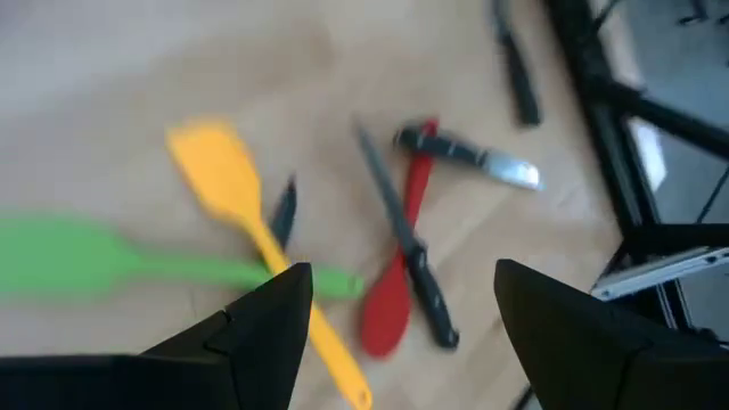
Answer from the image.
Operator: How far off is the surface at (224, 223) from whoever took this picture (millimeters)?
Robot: roughly 232 mm
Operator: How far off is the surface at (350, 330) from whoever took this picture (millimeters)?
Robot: roughly 277 mm
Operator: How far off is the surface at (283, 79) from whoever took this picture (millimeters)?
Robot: roughly 254 mm
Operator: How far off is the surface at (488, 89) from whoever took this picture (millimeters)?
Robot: roughly 363 mm
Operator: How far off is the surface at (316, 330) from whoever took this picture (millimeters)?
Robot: roughly 220 mm
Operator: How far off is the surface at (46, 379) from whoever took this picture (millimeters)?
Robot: roughly 35 mm
